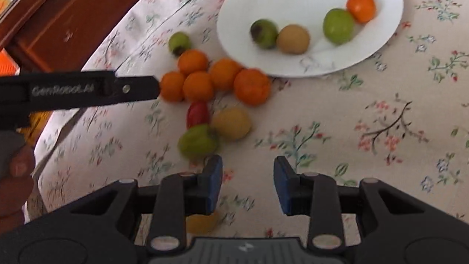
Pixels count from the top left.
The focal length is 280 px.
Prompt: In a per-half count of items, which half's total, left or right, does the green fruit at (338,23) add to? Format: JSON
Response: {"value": "right"}

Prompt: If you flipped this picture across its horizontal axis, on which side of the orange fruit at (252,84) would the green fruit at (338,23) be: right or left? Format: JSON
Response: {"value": "right"}

